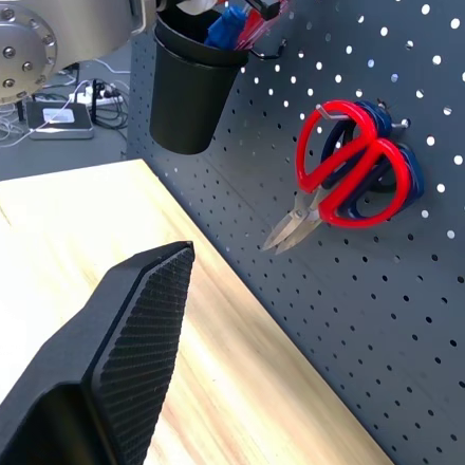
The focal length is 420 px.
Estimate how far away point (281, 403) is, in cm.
39.8
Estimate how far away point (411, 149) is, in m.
0.288
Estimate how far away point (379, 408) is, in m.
0.382
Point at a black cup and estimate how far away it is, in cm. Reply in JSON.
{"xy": [194, 75], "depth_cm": 32.4}
